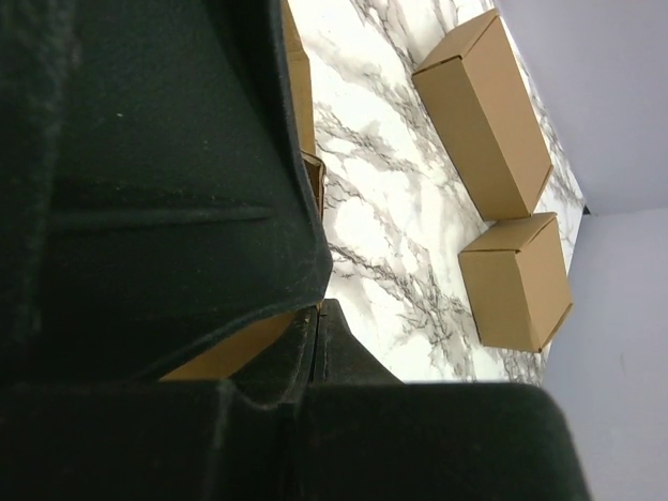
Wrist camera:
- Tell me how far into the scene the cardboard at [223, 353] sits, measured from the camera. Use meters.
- That's 0.194 meters.
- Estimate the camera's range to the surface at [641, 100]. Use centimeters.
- That's 52.6 centimeters.
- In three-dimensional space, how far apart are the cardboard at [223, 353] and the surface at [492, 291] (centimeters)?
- Close to 30.4 centimeters.
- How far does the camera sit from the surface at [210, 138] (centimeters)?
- The camera is 6.5 centimeters from the surface at [210, 138].
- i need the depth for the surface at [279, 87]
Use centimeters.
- 6.8 centimeters, roughly.
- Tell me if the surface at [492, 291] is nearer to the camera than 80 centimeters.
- yes
